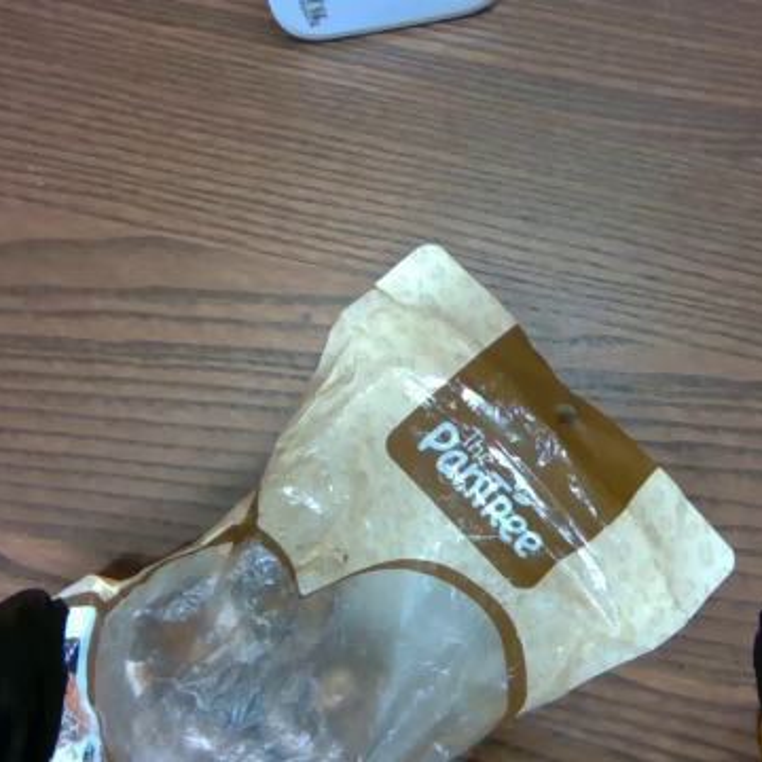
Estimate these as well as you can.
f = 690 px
Question: Looking at this frame, how far are the fingertips from the brown snack bag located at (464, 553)?
Answer: roughly 13.2 cm

